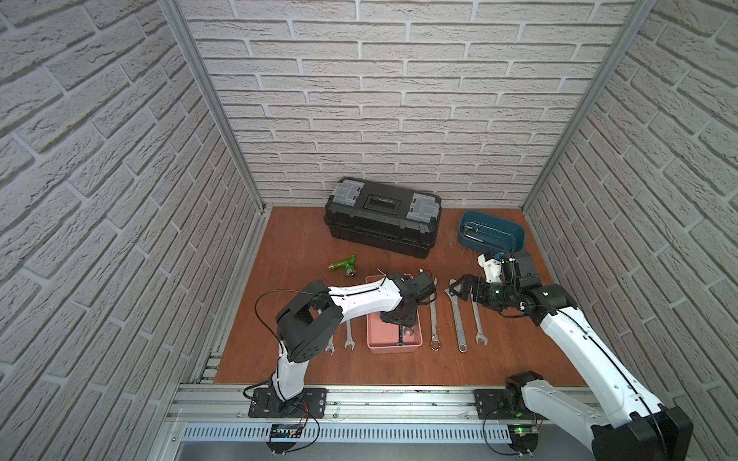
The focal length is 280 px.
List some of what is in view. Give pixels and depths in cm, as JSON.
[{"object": "black plastic toolbox", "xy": [359, 212], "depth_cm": 97.2}]
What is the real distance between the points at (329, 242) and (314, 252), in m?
0.069
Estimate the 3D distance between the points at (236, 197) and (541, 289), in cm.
104.9
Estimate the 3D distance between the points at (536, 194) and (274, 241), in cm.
110.1
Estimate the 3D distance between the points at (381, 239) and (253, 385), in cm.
57.0
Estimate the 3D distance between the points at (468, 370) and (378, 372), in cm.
26.3
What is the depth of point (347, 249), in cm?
109.2
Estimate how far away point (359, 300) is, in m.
0.541
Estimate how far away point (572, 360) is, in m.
0.486
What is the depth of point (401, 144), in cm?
103.8
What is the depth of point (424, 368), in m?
0.819
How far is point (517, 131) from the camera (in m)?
0.996
